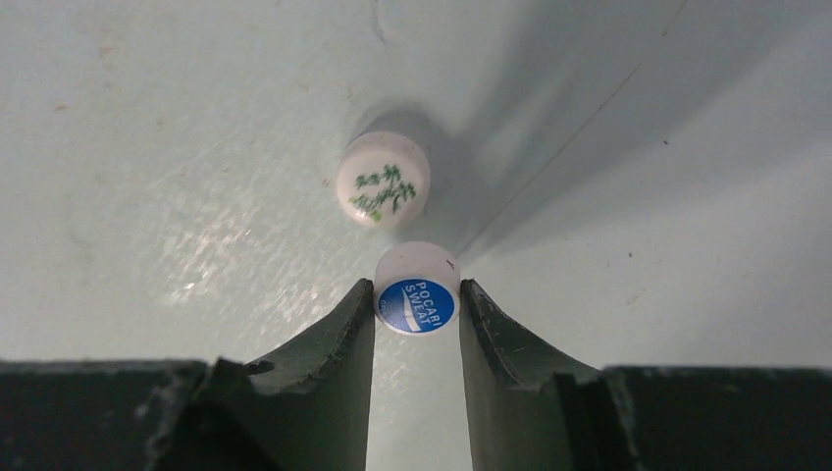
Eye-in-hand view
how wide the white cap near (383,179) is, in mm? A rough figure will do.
28 mm
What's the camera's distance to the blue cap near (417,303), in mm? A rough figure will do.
133 mm
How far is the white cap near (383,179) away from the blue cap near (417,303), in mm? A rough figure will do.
40 mm
